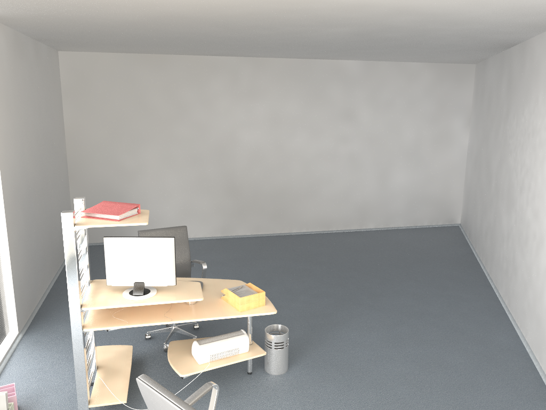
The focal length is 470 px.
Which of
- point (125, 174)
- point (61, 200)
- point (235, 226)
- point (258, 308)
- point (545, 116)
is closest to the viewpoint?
point (258, 308)

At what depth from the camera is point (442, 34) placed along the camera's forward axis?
4.91 m

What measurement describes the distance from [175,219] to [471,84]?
5805 mm

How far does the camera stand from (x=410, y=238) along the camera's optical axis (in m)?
8.19

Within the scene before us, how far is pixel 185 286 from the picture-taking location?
366cm

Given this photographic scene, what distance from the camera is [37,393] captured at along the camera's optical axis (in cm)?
378

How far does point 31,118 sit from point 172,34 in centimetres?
191

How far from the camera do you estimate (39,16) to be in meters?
4.10

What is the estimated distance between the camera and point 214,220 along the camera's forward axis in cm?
804

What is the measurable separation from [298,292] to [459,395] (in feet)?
7.83

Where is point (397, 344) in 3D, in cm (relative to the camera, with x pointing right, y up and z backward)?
(121, -135, -459)

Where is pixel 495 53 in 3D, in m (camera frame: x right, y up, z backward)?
(3.13, 2.13, -6.64)

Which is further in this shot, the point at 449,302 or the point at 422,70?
the point at 422,70

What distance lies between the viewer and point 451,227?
8960mm

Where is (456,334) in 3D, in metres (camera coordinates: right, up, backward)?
(1.86, -1.32, -4.80)

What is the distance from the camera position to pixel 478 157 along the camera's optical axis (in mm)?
7706

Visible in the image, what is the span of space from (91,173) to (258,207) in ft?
9.04

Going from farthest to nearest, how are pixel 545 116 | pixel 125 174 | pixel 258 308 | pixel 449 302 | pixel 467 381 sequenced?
pixel 125 174
pixel 449 302
pixel 545 116
pixel 467 381
pixel 258 308

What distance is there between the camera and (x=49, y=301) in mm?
5486

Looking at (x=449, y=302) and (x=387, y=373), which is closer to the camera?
(x=387, y=373)

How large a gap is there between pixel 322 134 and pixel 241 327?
4.25m

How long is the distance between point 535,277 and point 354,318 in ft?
5.96
